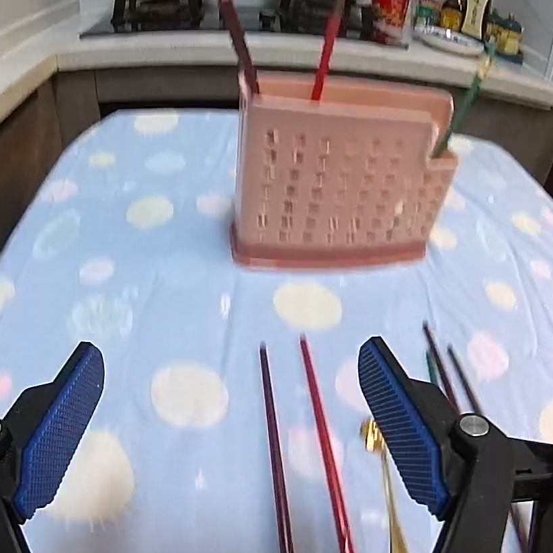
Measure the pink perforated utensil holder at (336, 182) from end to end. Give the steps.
Actual span ≈ 15.9 cm
Edge pixels: (341, 266), (350, 78)
Span in pixels = √((350 − 341)² + (266 − 78)²) = 188 px
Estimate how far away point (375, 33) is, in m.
0.92
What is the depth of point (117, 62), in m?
0.76
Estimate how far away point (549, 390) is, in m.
0.24
